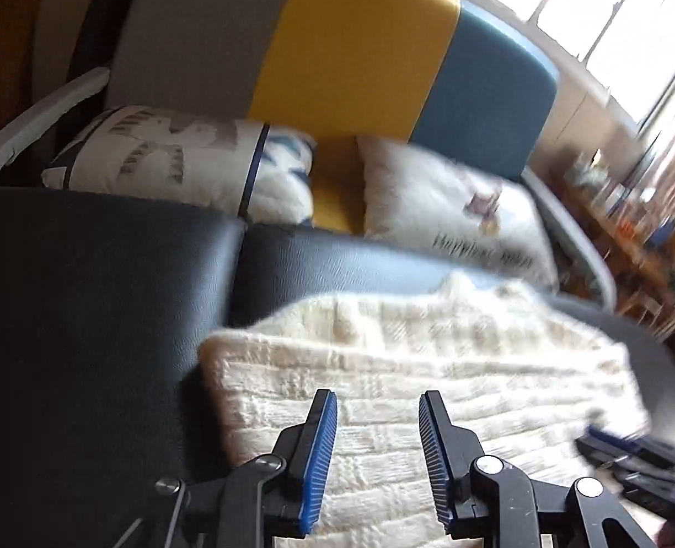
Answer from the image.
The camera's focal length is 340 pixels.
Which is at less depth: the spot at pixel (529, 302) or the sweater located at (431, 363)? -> Looks like the sweater located at (431, 363).
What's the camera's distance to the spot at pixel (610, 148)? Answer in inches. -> It's roughly 43.1 inches from the lens.
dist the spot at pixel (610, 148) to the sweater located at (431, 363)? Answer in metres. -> It comes to 1.590 metres.
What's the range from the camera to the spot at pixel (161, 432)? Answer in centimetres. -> The camera is 15.5 centimetres from the spot at pixel (161, 432).
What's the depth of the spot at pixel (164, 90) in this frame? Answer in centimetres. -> The camera is 63.1 centimetres from the spot at pixel (164, 90).
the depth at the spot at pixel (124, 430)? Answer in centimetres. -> I'd estimate 14.8 centimetres.
